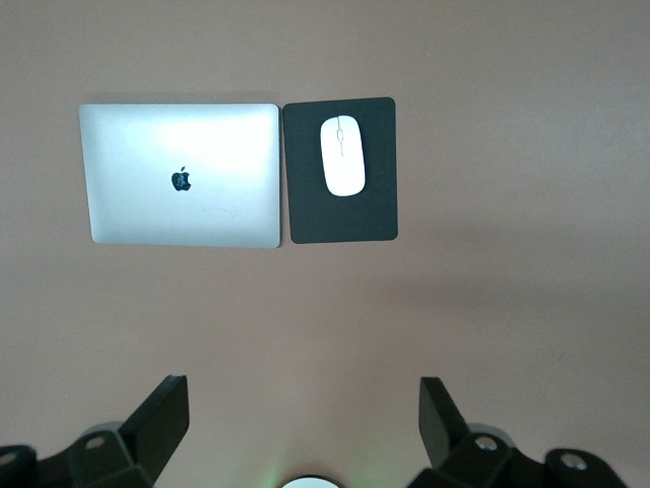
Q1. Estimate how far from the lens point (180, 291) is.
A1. 0.638 metres

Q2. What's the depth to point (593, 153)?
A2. 0.563 metres

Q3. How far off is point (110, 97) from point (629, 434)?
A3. 0.980 metres

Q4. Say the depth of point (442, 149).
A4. 0.574 metres

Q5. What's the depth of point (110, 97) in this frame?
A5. 0.585 metres

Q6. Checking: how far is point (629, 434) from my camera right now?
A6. 0.642 metres

